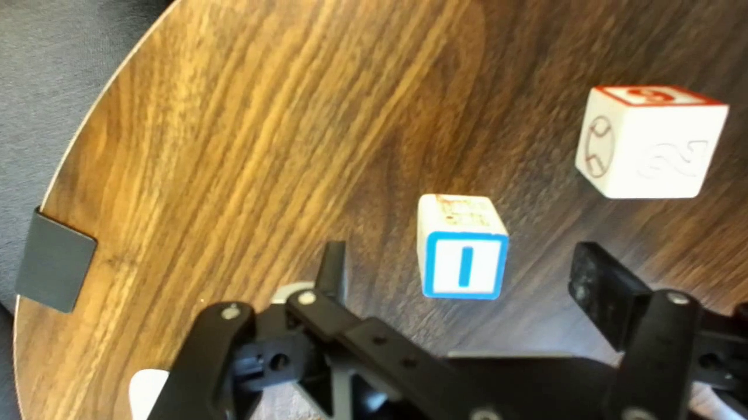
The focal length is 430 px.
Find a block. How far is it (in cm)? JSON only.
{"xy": [653, 124], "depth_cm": 13.0}
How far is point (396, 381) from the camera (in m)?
0.080
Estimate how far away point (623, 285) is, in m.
0.127
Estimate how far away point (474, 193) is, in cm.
17.5
